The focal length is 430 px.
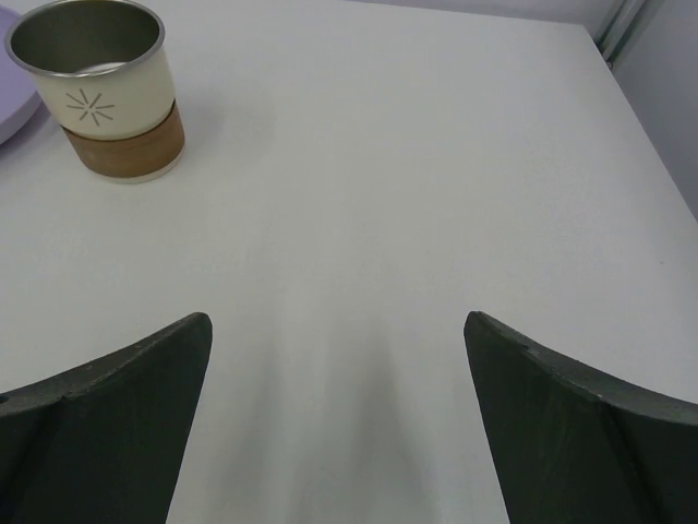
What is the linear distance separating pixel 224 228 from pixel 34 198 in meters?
0.121

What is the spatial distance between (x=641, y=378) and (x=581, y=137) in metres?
0.205

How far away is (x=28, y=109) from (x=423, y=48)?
0.322 m

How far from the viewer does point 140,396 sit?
0.319ft

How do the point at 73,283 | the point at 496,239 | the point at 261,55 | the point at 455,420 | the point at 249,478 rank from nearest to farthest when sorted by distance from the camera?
the point at 249,478 → the point at 455,420 → the point at 73,283 → the point at 496,239 → the point at 261,55

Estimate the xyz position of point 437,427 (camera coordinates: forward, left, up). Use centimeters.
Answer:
(21.2, -4.4, -8.0)

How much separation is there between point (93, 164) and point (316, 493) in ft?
0.765

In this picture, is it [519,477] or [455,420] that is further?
[455,420]

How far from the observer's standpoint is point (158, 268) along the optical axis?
24.5 cm

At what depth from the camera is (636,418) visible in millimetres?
65

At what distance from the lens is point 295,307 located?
0.240 metres

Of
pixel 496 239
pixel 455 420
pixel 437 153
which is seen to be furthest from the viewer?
pixel 437 153

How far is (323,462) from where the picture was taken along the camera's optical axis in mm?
198

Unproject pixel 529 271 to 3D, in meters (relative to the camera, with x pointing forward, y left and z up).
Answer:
(0.270, -0.114, -0.004)

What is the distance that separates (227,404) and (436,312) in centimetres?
12.4

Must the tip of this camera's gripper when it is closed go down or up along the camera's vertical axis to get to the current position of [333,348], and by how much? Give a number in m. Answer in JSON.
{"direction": "down", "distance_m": 0.024}

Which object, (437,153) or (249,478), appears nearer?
(249,478)

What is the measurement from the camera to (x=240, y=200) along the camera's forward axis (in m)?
0.278

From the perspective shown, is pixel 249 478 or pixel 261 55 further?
pixel 261 55

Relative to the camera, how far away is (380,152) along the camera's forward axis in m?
0.316

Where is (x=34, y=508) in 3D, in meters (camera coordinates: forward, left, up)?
(0.067, 0.049, -0.038)

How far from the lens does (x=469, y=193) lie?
0.302m

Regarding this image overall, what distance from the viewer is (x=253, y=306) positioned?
238 millimetres

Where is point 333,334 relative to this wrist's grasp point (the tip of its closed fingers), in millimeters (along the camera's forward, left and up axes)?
(84, 5, -17)

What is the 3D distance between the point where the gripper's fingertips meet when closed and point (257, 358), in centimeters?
8.9

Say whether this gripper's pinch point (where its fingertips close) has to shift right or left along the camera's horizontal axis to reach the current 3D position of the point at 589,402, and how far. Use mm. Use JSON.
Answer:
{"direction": "right", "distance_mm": 48}

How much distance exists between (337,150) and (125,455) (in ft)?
0.845
